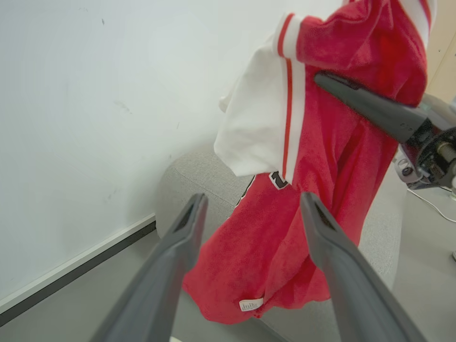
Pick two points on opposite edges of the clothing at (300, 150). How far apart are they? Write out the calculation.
True size ≈ 14.2 cm
Edges: (225, 118), (379, 184)
Size in pixels = √((379 − 225)² + (184 − 118)²) = 168 px
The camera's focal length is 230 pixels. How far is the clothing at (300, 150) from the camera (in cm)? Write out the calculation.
Depth = focal length × true size / size in pixels = 230 × 14.2 / 168 = 19.4 cm
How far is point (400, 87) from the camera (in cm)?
16.2
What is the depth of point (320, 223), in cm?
8.6
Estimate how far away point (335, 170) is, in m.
0.190
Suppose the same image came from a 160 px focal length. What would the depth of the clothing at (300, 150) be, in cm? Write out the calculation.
Depth = focal length × true size / size in pixels = 160 × 14.2 / 168 = 13.5 cm
